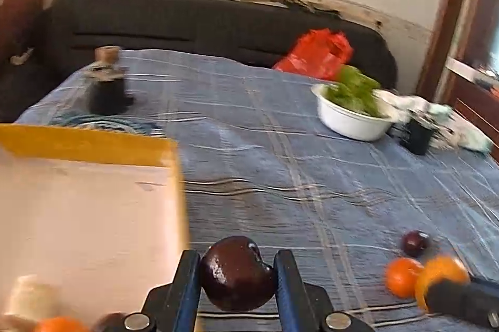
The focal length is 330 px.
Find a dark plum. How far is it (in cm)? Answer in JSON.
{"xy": [235, 280], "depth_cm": 10.9}
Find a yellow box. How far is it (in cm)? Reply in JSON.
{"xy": [175, 184], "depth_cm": 26.7}
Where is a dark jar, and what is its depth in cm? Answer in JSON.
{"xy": [106, 84], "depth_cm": 42.1}
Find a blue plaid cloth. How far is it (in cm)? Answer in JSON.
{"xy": [345, 147], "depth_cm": 46.8}
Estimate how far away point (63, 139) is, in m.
0.299
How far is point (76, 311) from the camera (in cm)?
18.7
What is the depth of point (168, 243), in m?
0.260
